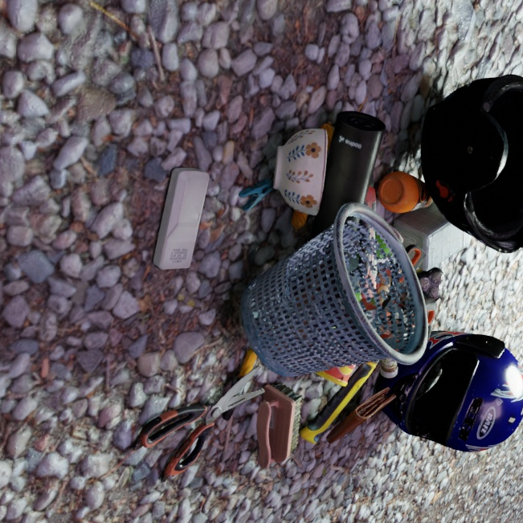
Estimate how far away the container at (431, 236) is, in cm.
129.3
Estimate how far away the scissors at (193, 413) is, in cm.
107.0
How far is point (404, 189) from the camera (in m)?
1.192
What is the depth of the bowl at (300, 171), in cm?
96.6
